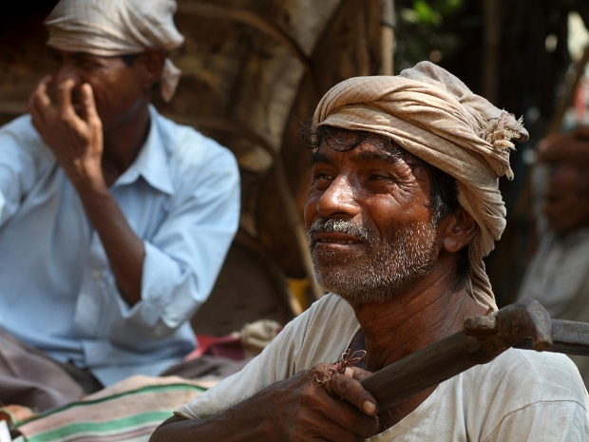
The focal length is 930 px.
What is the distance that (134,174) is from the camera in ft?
12.7

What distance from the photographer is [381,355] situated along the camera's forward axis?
233 cm

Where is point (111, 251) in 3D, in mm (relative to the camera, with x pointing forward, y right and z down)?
(3539, -696, 116)

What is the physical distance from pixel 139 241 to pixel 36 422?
0.81m

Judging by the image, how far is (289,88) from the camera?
5.19m

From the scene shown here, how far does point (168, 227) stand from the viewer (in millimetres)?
3838

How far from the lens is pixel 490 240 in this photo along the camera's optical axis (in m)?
2.41

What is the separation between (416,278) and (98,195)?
1.70 meters

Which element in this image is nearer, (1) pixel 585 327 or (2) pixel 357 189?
(1) pixel 585 327

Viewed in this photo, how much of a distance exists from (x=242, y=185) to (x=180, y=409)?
2.96 metres

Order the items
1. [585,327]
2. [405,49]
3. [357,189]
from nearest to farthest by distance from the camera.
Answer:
1. [585,327]
2. [357,189]
3. [405,49]

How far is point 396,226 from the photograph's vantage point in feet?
7.47

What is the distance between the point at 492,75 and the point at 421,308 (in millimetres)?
5261

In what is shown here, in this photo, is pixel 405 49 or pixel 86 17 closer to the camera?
pixel 86 17

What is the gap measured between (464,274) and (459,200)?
0.71ft

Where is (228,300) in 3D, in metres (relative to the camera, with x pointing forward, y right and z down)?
(5.02, -0.36, 0.43)

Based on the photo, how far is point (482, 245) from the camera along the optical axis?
7.91 ft

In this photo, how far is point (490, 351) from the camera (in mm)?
1672

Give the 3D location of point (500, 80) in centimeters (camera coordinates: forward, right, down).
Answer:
(787, 174, -119)

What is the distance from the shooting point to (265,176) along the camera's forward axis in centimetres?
543

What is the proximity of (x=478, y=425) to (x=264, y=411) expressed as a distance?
1.60 ft

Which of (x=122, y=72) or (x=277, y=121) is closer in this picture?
(x=122, y=72)

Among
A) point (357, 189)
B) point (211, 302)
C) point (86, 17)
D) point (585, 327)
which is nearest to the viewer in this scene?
point (585, 327)
